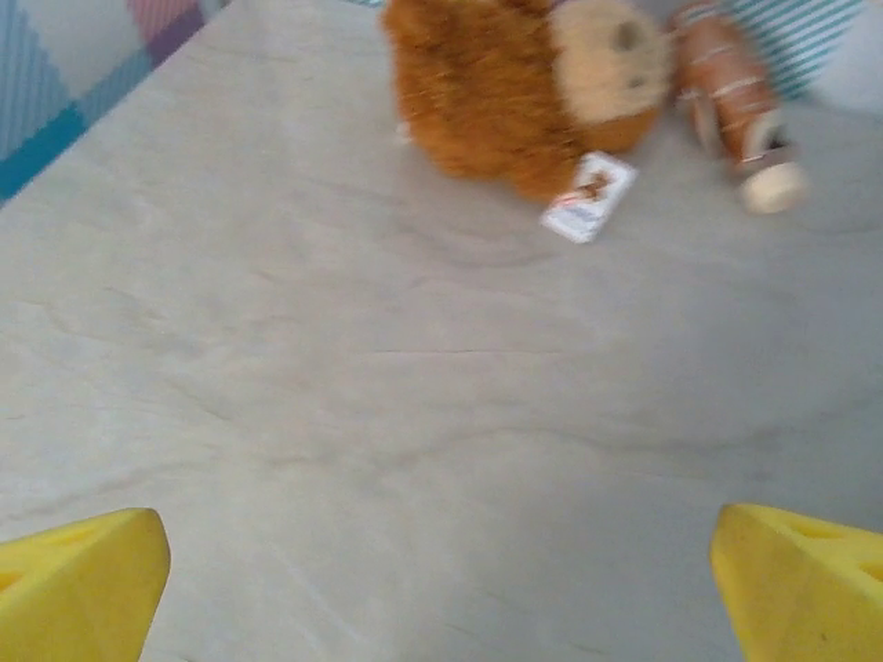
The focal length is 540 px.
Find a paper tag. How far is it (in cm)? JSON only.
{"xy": [577, 214], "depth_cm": 33.8}
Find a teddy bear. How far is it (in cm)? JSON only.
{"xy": [513, 88], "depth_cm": 30.4}
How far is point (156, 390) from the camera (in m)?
0.265
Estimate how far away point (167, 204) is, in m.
0.334
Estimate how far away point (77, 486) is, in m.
0.238
